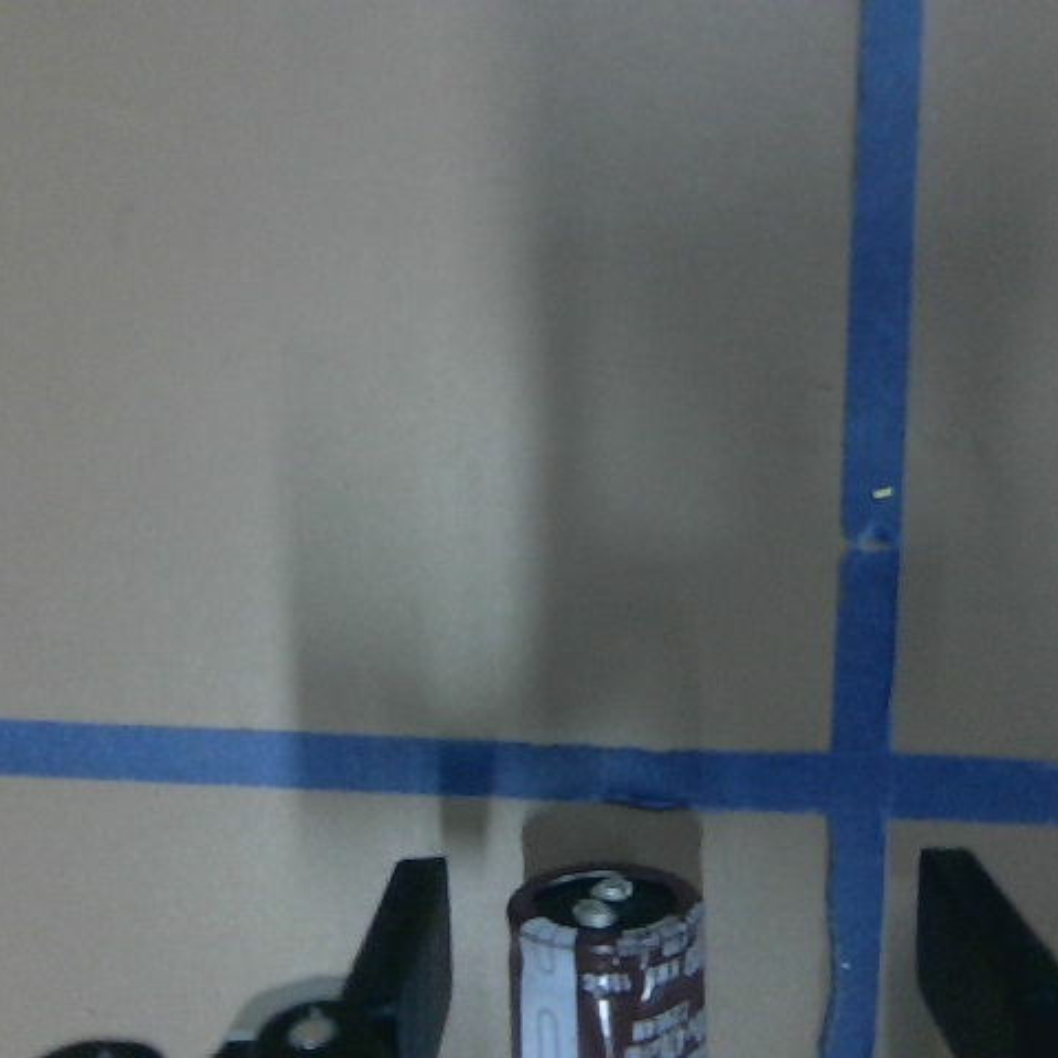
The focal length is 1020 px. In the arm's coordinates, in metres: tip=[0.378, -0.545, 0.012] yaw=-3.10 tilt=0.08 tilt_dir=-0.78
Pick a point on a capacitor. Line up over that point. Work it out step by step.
Capacitor: at (605, 962)
Where the gripper would land: (677, 898)
Offset right in the picture ≈ -0.010 m
Offset up in the picture ≈ -0.003 m
Picture right, in the arm's axes = (cos(yaw), sin(yaw)) = (cos(-3.10), sin(-3.10)) = (-0.999, -0.042)
Picture up, in the arm's axes = (-sin(yaw), cos(yaw)) = (0.042, -0.999)
Move = offset right × picture right + offset up × picture up = -0.010 × (-0.999, -0.042) + (-0.003) × (0.042, -0.999) = (0.010, 0.003) m
Goal = tip + move = (0.378, -0.545) + (0.010, 0.003) = (0.388, -0.542) m
Distance to move = √(0.010² + 0.003²) = 0.010 m
Lined up already (within 0.02 m)? 0.010 < 0.02, so yes
